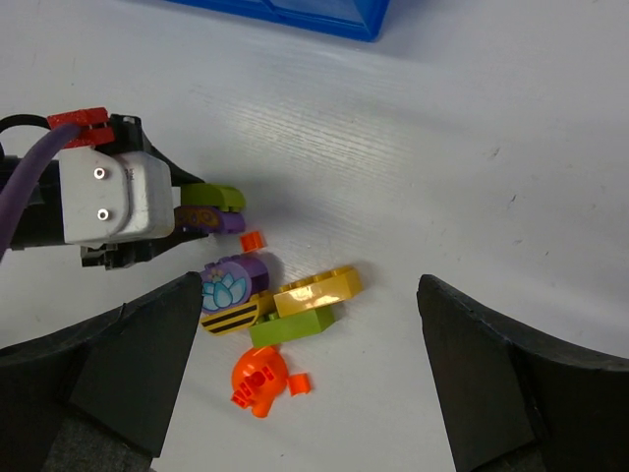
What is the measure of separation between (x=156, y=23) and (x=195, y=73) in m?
0.071

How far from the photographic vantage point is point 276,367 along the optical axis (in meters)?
0.334

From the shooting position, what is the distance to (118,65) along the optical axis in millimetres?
395

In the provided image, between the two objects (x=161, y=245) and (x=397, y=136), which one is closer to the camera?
(x=161, y=245)

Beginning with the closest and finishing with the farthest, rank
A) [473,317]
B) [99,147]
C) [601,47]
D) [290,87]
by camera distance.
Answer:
[473,317] → [99,147] → [601,47] → [290,87]

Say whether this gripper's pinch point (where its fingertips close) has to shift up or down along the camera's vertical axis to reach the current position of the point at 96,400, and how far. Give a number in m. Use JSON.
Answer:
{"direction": "down", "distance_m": 0.017}

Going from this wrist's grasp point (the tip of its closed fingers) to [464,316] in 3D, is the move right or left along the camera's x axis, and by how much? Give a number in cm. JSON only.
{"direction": "right", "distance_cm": 4.2}

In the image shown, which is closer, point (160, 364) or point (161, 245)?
point (160, 364)

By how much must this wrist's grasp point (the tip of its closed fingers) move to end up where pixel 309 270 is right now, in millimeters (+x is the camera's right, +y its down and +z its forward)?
(-6, 13, 182)

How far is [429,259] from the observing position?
0.296m

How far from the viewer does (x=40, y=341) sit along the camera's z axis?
8.4cm

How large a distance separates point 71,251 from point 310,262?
29.1cm

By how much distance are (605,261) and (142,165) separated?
290 mm

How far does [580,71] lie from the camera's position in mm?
256

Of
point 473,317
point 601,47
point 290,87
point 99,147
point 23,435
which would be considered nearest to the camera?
point 23,435

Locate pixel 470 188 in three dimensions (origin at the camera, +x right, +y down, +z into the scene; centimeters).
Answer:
(10.9, -3.4, 28.3)

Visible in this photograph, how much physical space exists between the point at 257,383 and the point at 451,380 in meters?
0.258

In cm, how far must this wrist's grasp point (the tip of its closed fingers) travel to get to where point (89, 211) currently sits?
11.5

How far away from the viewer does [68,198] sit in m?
0.184

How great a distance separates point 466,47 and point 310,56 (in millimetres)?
124

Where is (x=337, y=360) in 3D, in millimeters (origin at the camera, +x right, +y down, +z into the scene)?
(13, 107, 326)

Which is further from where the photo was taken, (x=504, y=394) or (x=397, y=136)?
(x=397, y=136)

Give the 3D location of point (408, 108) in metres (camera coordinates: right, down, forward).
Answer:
(0.066, -0.096, 0.296)

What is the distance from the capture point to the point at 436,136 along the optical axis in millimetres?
290

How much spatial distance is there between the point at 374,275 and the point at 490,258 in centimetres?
8.8

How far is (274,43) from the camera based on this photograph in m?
0.333

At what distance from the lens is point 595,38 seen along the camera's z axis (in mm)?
252
